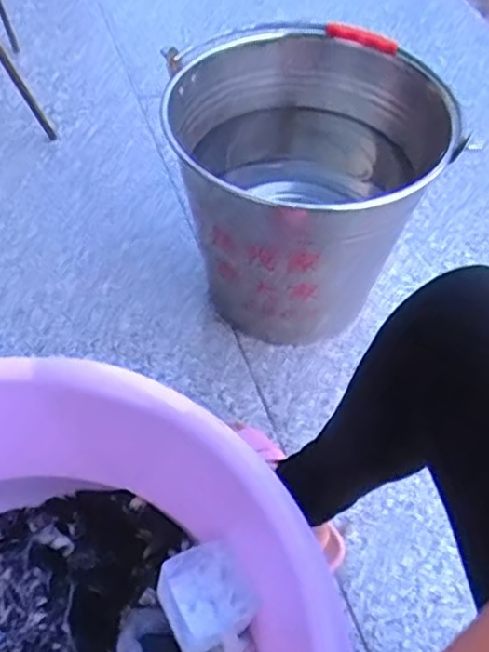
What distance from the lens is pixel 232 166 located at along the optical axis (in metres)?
0.823

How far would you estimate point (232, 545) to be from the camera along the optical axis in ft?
2.049

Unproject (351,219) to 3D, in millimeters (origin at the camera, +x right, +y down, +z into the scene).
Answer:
(108, -107, 688)

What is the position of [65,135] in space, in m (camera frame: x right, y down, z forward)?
(-0.300, -0.320, 1.141)

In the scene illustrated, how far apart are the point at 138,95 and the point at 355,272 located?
61.7cm

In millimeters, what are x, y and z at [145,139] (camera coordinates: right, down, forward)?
(-162, -305, 1117)

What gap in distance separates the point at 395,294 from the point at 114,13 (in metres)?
0.868

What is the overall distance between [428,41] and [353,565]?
1051 millimetres

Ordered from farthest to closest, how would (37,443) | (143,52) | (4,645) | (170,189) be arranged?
(143,52)
(170,189)
(37,443)
(4,645)

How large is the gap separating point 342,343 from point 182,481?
35.4 cm

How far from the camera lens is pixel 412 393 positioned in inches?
20.73

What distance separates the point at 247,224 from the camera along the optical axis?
722 millimetres

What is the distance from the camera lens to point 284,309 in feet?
2.755

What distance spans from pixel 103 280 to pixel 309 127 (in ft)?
1.164

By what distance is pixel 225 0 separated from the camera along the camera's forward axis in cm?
138.3

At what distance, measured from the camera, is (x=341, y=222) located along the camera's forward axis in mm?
693

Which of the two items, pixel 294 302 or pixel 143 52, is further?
pixel 143 52

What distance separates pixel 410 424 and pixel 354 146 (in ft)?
1.580

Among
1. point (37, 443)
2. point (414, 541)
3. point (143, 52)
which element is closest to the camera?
point (37, 443)

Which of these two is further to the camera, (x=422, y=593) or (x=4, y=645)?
(x=422, y=593)

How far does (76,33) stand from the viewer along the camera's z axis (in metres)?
1.327

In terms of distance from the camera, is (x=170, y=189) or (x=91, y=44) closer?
(x=170, y=189)

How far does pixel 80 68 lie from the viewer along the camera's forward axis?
126.0 cm
